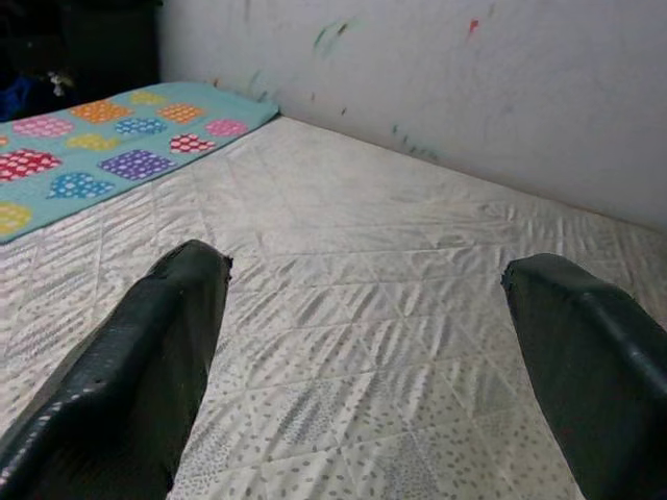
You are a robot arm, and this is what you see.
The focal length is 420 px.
I want to know how far the point at (499,229) is from the camera. Tell me briefly.
Answer:
Depth: 101.7 centimeters.
Is the point at (312,288) more remote from the camera than the point at (411,197)?
Answer:
No
Is the point at (424,355) nearer to the point the photo was taken from than the point at (393,214)?
Answer:
Yes
